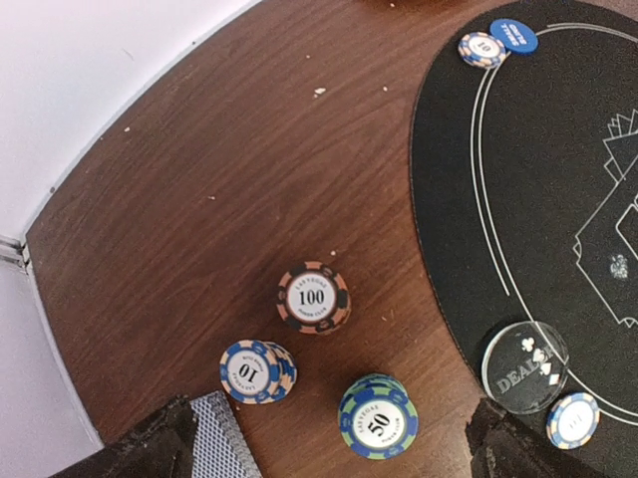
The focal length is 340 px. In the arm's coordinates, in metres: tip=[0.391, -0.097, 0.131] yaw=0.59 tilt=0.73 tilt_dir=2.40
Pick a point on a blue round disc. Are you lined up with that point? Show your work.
Blue round disc: pixel (513, 37)
Spot straight below the gripper: (360, 391)
Offset right in the picture ~ 0.153 m
Offset up in the picture ~ 0.283 m
Picture right, in the arm's axes = (cos(yaw), sin(yaw)) = (cos(0.59), sin(0.59)) = (0.831, 0.556)
Picture up, in the arm's axes = (-sin(yaw), cos(yaw)) = (-0.556, 0.831)
Move = offset right * picture right + offset up * picture up = 0.153 * (0.831, 0.556) + 0.283 * (-0.556, 0.831) = (-0.030, 0.320) m
Goal = tip + move = (0.391, -0.097) + (-0.030, 0.320) = (0.361, 0.223) m
Distance to move = sqrt((-0.030)**2 + 0.320**2) = 0.321 m
Lined up (within 0.02 m)? 0.321 >= 0.02, so no
